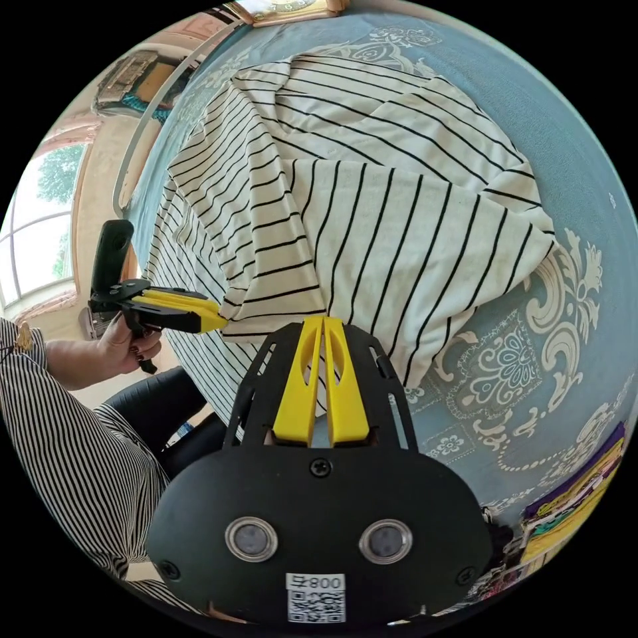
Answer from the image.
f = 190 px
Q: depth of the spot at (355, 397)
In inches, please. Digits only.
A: 2.8
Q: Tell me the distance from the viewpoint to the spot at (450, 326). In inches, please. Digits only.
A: 5.2
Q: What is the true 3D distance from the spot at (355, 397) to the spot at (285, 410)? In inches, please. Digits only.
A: 1.1
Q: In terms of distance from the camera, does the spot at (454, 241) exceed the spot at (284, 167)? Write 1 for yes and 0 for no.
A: 0
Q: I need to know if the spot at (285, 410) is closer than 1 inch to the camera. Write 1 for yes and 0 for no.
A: 0
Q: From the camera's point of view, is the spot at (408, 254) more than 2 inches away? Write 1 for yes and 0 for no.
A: 1
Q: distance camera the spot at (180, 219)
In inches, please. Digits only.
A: 9.8
